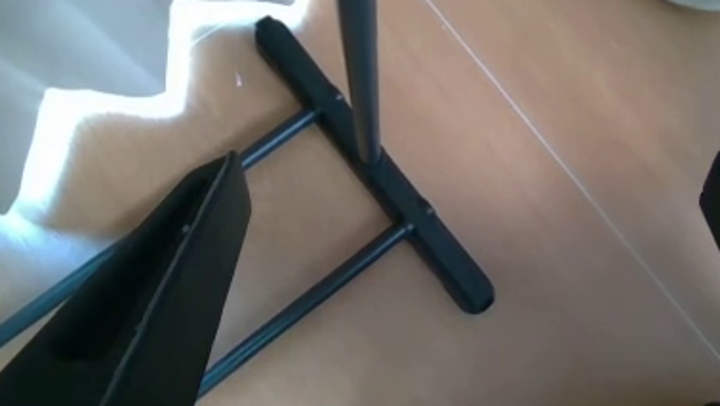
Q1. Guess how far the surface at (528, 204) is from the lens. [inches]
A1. 27.5

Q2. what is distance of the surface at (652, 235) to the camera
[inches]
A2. 27.0

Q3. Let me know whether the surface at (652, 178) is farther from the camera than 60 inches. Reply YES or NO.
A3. NO

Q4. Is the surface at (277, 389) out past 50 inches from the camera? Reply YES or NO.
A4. NO

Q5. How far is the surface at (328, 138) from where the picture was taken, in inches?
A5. 28.3

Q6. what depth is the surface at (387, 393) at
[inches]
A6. 26.3

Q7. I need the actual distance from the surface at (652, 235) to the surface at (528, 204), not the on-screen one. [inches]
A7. 5.9

